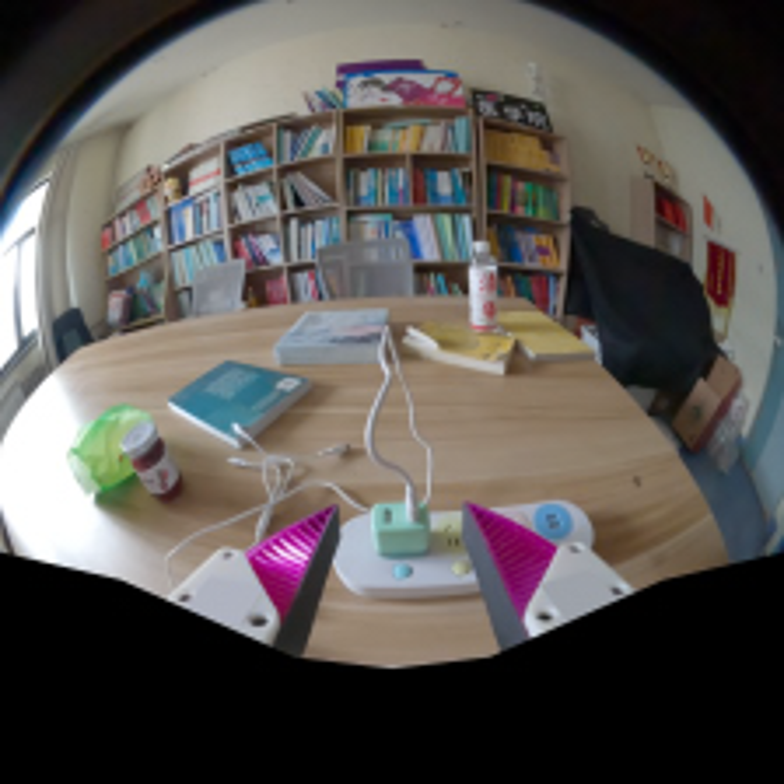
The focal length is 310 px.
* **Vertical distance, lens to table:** 0.258 meters.
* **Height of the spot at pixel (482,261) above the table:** 0.171 meters.
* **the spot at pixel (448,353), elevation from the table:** 0.019 meters.
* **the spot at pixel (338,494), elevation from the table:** 0.000 meters.
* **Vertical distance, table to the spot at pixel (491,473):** 0.000 meters.
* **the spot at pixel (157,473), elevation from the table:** 0.047 meters.
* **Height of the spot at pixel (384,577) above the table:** 0.031 meters.
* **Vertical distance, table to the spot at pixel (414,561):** 0.032 meters.
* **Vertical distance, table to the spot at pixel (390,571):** 0.031 meters.
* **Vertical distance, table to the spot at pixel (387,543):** 0.058 meters.
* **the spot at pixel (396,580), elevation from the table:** 0.031 meters.
